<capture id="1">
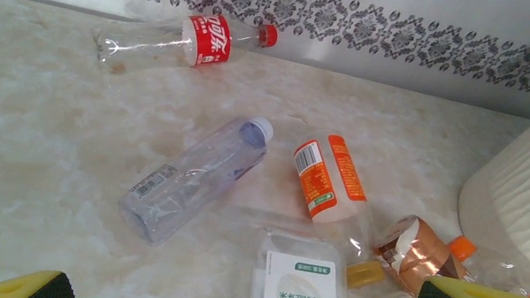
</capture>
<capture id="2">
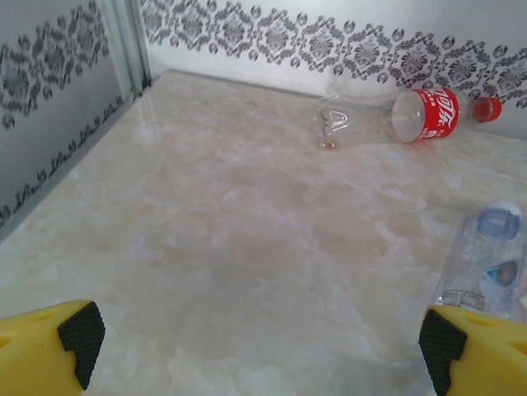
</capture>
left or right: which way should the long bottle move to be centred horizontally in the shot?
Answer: left
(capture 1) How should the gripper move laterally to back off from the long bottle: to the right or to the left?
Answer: right
